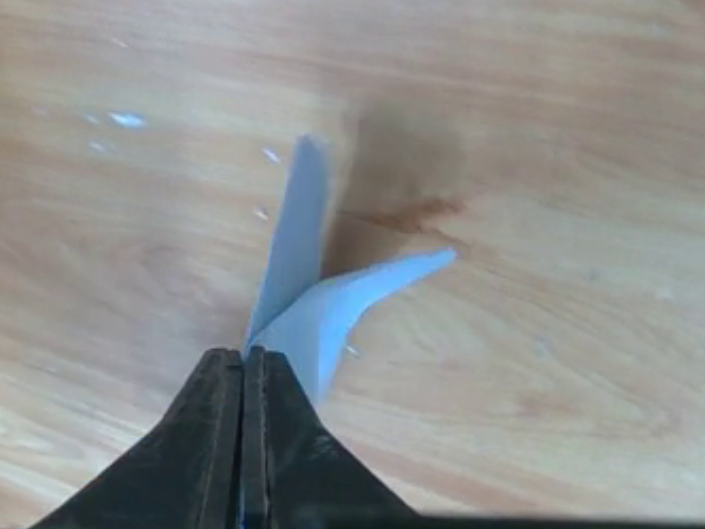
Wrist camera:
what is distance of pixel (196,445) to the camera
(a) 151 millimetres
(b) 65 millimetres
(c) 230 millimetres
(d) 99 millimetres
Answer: d
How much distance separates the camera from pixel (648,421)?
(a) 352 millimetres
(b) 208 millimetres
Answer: b
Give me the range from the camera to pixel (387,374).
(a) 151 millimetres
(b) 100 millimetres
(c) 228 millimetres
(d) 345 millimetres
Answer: c
